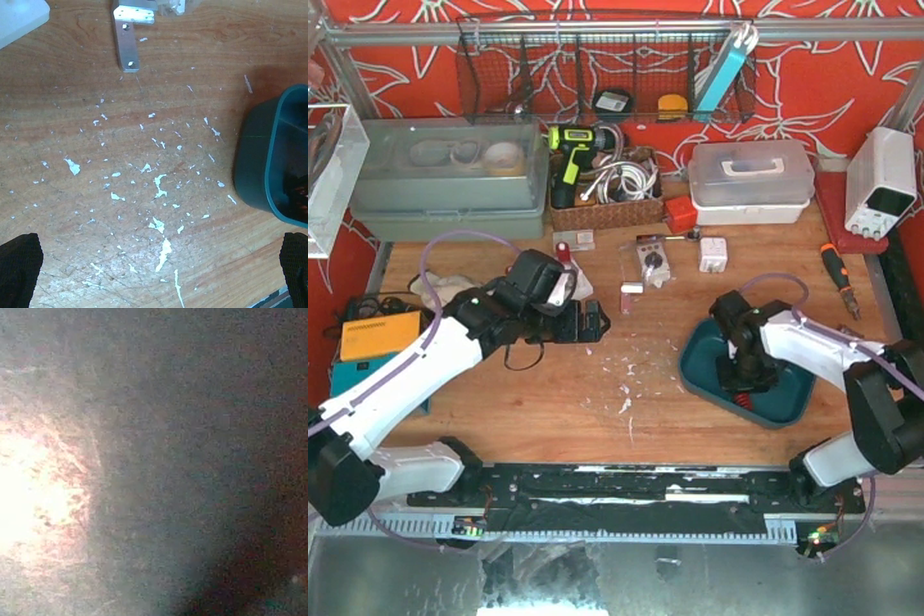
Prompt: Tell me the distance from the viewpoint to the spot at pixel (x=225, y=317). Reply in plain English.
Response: I'd say 69 millimetres.

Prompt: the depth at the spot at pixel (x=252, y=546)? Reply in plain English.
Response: Its depth is about 81 millimetres.

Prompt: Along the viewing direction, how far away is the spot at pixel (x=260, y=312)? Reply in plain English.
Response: Somewhere near 68 millimetres.

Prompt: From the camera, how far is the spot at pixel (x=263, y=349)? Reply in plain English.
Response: It's 70 millimetres away.

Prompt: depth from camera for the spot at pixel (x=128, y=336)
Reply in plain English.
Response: Approximately 72 millimetres.

